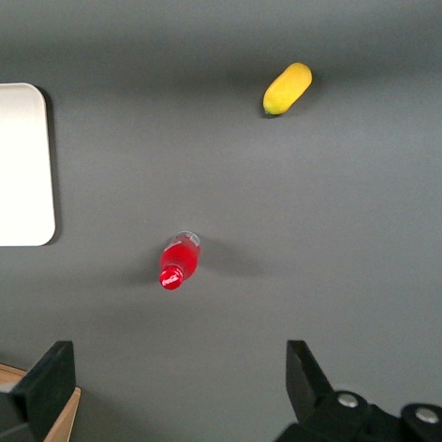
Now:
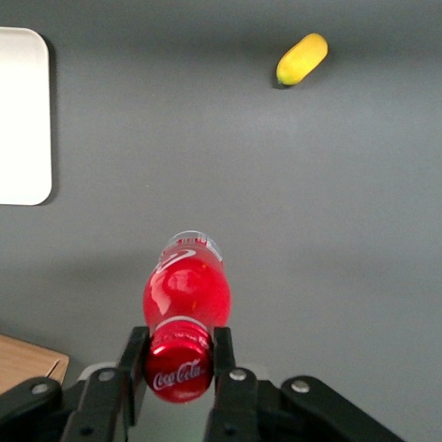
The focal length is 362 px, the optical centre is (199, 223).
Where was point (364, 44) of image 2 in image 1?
[352, 67]
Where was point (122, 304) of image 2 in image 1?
[128, 337]
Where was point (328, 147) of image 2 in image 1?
[322, 172]
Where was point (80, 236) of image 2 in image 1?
[84, 273]
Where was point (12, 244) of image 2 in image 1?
[23, 283]
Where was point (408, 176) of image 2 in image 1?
[410, 195]
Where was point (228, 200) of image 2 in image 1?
[225, 231]
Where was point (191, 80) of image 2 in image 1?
[181, 117]
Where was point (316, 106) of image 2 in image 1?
[307, 132]
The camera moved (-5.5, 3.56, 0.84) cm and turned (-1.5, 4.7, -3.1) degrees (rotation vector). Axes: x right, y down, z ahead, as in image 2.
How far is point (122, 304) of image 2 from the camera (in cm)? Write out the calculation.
Match in image 1: (128, 337)
Lens distortion: small
Corrected for the turn = (128, 337) rotated by (1.5, -4.7, 3.1) degrees = (91, 324)
Disparity in x = 91 − 122 = -31 px
Pixels from centre = 91 − 199 = -108 px
Depth = (focal length × move right − pixels from centre × move ahead) / disparity = (362 × (-5.5) − (-108) × 0.84) / (-31) = (-1991 − (-90.72)) / (-31) = -1900.28 / (-31) = 61.3 cm
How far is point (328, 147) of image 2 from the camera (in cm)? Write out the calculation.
Match in image 1: (322, 172)
Lens distortion: small
Corrected for the turn = (322, 172) rotated by (1.5, -4.7, 3.1) degrees = (293, 169)
Disparity in x = 293 − 328 = -35 px
Pixels from centre = 293 − 199 = 94 px
Depth = (focal length × move right − pixels from centre × move ahead) / disparity = (362 × (-5.5) − 94 × 0.84) / (-35) = (-1991 − 78.96) / (-35) = -2069.96 / (-35) = 59.1 cm
